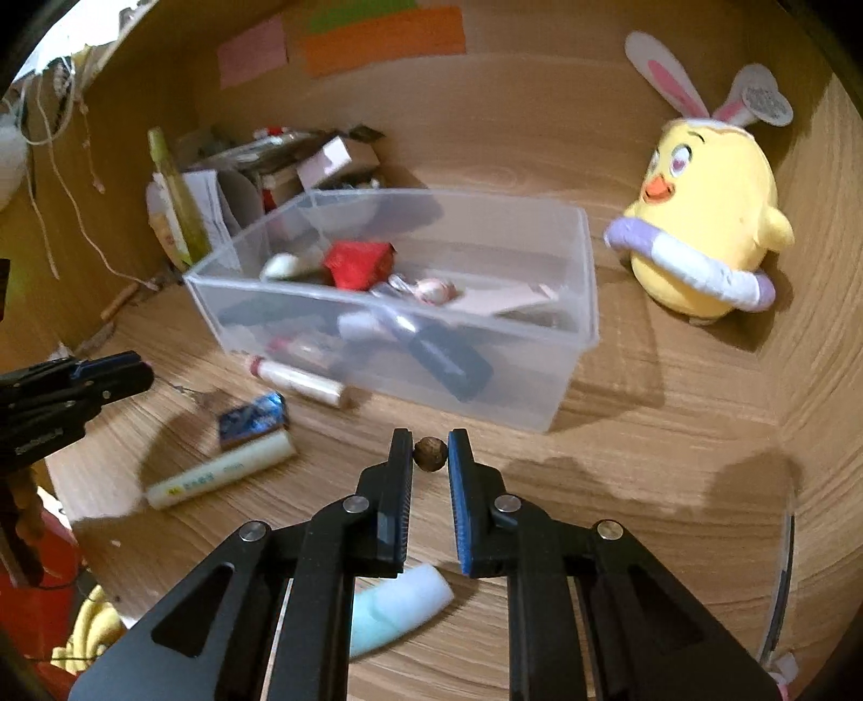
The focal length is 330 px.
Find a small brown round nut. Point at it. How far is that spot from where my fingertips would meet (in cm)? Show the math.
Where the fingertips would meet: at (428, 450), depth ≈ 12.9 cm
Small brown round nut: at (430, 454), depth ≈ 11.8 cm
Forward = object depth - fingertip depth = 11.8 - 12.9 = -1.1 cm
Right of the fingertips ≈ 0.1 cm
Down from the fingertips ≈ -0.2 cm
Total distance = sqrt(forward^2 + right^2 + down^2) = sqrt((-1.1)^2 + 0.1^2 + (-0.2)^2) = 1.1 cm
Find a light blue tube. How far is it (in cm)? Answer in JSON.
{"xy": [397, 607], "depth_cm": 10.5}
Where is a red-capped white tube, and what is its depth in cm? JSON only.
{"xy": [300, 380], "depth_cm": 20.0}
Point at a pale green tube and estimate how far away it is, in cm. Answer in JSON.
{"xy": [221, 472], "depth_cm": 15.5}
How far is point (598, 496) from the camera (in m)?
0.143
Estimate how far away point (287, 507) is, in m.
0.153
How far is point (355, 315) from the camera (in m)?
0.157
